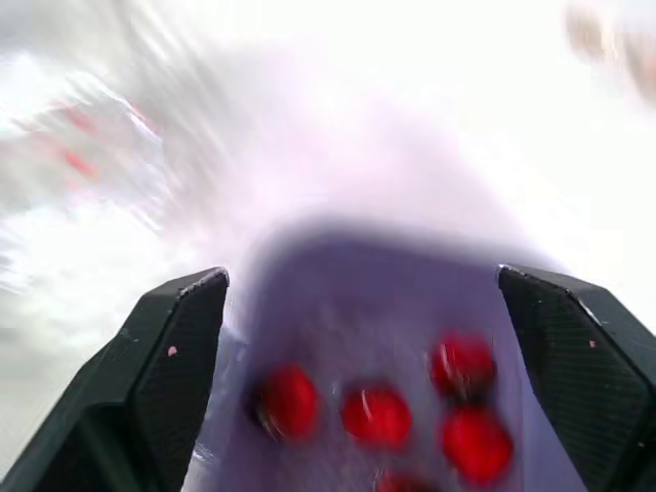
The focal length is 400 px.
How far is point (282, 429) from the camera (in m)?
0.168
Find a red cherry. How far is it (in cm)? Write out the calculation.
Pixel: (477, 443)
Opposite edges: (454, 465), (501, 423)
Size in pixels = √((501 - 454)² + (465 - 423)²) = 63 px
Real size ≈ 2.7 cm
Distance from the camera = focal length × real size / size in pixels = 400 × 2.7 / 63 = 17.1 cm
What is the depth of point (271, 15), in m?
0.303
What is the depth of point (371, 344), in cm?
20.0
